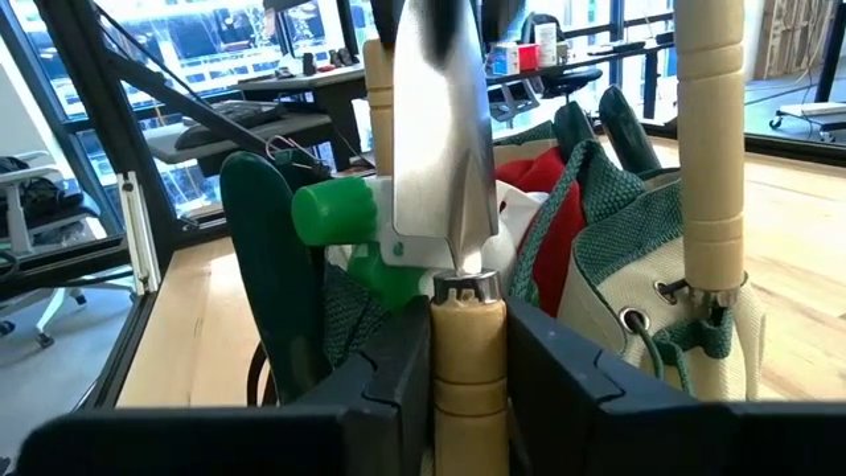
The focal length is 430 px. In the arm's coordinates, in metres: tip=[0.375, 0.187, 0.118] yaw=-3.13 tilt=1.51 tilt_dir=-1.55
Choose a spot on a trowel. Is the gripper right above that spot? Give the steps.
Trowel: pixel (443, 146)
Going straight down, the gripper lands at: (473, 310)
Offset right in the image ≈ 0.001 m
Offset up in the image ≈ 0.010 m
Image right, in the arm's axes = (cos(yaw), sin(yaw)) = (cos(-3.13), sin(-3.13)) = (-1.000, -0.012)
Image up, in the arm's axes = (-sin(yaw), cos(yaw)) = (0.012, -1.000)
Move = offset right · image right + offset up · image up = 0.001 · (-1.000, -0.012) + 0.010 · (0.012, -1.000) = (-0.001, -0.010) m
Target = tip + move = (0.375, 0.187) + (-0.001, -0.010) = (0.374, 0.177) m
Length of the move = √((-0.001)² + (-0.010)²) = 0.010 m
Lined up (within 0.02 m)? 0.010 < 0.02, so yes
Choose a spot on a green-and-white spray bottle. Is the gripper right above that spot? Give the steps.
Green-and-white spray bottle: pixel (346, 217)
Going straight down, the gripper lands at: (473, 310)
Offset right in the image ≈ -0.026 m
Offset up in the image ≈ 0.009 m
Image right, in the arm's axes = (cos(yaw), sin(yaw)) = (cos(-3.13), sin(-3.13)) = (-1.000, -0.012)
Image up, in the arm's axes = (-sin(yaw), cos(yaw)) = (0.012, -1.000)
Move = offset right · image right + offset up · image up = -0.026 · (-1.000, -0.012) + 0.009 · (0.012, -1.000) = (0.026, -0.009) m
Target = tip + move = (0.375, 0.187) + (0.026, -0.009) = (0.401, 0.178) m
Length of the move = √(0.026² + (-0.009)²) = 0.028 m
Lined up (within 0.02 m)? 0.028 ≥ 0.02, so no
